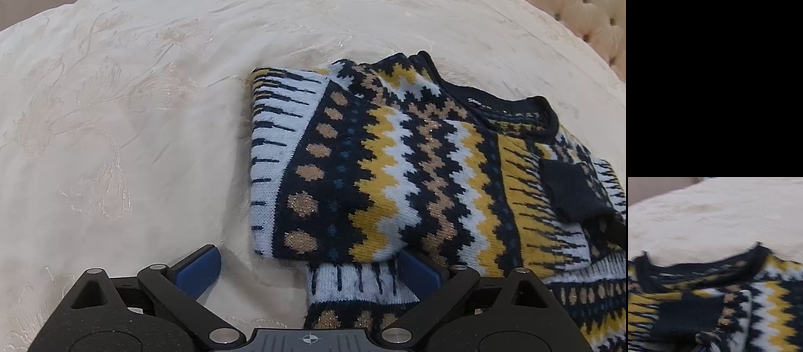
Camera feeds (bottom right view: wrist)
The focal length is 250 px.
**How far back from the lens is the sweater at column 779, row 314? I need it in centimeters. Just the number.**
20.1

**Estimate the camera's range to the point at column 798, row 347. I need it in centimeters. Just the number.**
16.3

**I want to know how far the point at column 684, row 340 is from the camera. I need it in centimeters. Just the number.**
17.9

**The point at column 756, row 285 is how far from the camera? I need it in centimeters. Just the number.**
24.1

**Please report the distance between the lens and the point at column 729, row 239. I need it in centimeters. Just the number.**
38.0

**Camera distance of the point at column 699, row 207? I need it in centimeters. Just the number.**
58.5

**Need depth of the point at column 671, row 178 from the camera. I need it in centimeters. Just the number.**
144.2

